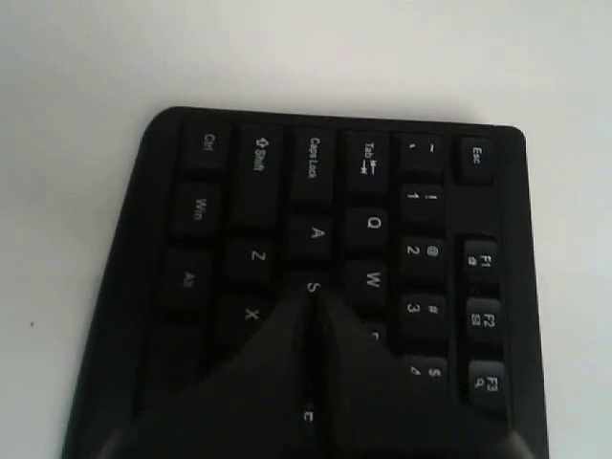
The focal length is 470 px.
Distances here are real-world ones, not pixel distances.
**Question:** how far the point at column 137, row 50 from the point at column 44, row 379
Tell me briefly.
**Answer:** Close to 130 mm.

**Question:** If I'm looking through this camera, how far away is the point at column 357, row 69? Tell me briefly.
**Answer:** 198 mm or so.

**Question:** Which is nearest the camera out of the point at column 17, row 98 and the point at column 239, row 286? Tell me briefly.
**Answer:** Pretty sure it's the point at column 239, row 286.

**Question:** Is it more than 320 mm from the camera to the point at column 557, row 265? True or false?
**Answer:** false

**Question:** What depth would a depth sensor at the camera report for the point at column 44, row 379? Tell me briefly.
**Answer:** Roughly 158 mm.

